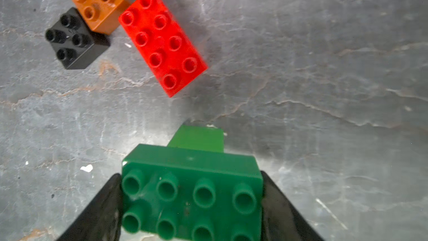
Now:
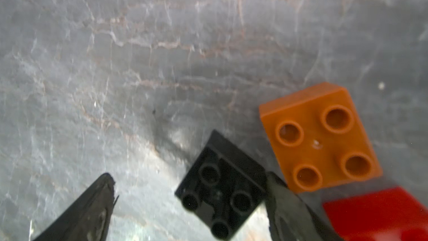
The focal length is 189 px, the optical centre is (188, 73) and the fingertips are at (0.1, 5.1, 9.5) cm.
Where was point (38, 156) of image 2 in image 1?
out of view
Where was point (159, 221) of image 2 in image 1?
[51, 86]
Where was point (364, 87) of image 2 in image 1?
out of view
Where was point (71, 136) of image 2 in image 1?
out of view
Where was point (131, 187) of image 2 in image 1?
[29, 71]
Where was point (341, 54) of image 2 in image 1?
out of view
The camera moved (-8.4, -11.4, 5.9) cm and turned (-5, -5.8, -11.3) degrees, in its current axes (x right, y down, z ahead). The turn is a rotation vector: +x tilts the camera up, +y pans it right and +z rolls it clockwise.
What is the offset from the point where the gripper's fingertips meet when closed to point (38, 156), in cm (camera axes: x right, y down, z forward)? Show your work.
Same point in image 1: out of view, so can't triangulate
Estimated depth ≈ 15.0 cm
Right of the camera ≈ -11.9 cm
Down from the camera ≈ 6.1 cm
Offset = (right, down, depth) − fingertips = (-11.9, 6.1, 15.0) − (0.1, 5.1, 9.5) = (-12.0, 1.0, 5.5) cm
Would closing now pinch that exact spot? no
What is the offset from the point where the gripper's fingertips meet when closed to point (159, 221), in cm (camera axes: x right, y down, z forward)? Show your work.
Same point in image 1: (51, 86)
Lens distortion: small
Corrected for the turn = (51, 86) rotated by (5, 5.8, 11.3) degrees = (79, 46)
Disparity in y = 46 − 221 = -175 px
Pixels from centre = 46 − 73 = -27 px
Depth = (focal length × move down − pixels from centre × move ahead) / disparity = (189 × (-11.4) − (-27) × 5.9) / (-175) = (-2154.6 − (-159.3)) / (-175) = -1995.3 / (-175) = 11.4 cm
Right of the camera ≈ -1.7 cm
Down from the camera ≈ 8.3 cm
Offset = (right, down, depth) − fingertips = (-1.7, 8.3, 11.4) − (0.1, 5.1, 9.5) = (-1.8, 3.2, 1.9) cm
Would closing now pinch that exact spot? no
